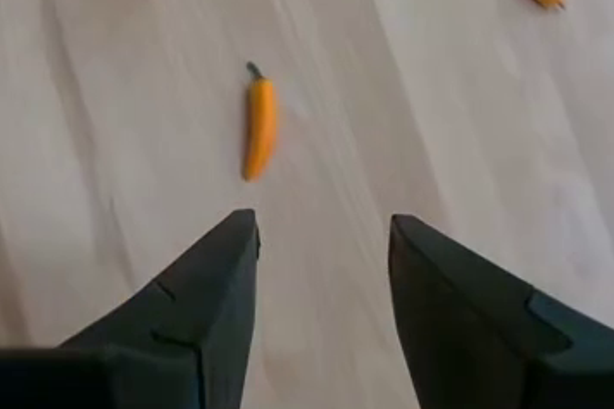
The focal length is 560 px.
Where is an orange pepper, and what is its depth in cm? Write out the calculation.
Pixel: (259, 123)
Edge pixels: (258, 179), (263, 75)
Span in the image = √((263 - 258)² + (179 - 75)²) = 104 px
True span ≈ 5.4 cm
Depth = focal length · true span / span in the image = 560 · 5.4 / 104 = 29.1 cm
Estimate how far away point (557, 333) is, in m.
0.06
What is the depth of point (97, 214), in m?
0.25
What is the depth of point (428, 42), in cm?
36.3
